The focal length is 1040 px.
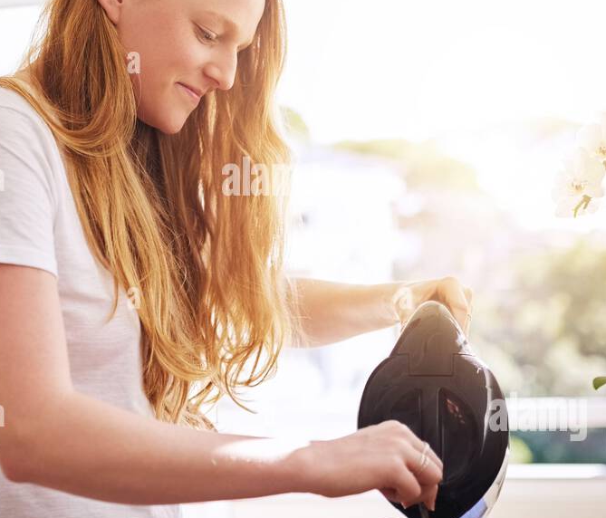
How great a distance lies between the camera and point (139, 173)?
43.3 inches

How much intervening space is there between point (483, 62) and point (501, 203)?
16.8 inches

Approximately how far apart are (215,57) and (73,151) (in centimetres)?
21

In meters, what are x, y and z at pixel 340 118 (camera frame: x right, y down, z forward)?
(0.09, -0.35, 2.61)

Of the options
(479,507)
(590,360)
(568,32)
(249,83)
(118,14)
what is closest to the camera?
(479,507)

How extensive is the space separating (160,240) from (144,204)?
0.05 meters

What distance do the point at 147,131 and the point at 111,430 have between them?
54 cm

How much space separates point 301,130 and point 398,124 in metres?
0.24

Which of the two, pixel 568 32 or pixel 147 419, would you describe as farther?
pixel 568 32

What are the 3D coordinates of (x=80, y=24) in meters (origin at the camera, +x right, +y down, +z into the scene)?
(-0.22, -0.23, 1.00)

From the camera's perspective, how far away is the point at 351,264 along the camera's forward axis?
8.96ft

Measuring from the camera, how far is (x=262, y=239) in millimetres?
1203

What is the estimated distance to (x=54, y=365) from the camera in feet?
2.29

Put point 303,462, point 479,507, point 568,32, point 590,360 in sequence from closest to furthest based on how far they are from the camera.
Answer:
point 303,462
point 479,507
point 568,32
point 590,360

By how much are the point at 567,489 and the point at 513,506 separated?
0.14 m

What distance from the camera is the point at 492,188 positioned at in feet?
9.28

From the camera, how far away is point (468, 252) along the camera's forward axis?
12.8 feet

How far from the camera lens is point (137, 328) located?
933mm

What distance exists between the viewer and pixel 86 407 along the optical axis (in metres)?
0.69

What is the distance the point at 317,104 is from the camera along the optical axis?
8.57 ft

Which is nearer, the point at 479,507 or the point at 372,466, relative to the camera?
the point at 372,466

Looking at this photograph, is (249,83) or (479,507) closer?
(479,507)

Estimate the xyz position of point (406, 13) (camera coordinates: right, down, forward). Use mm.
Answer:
(259, -617, 2603)
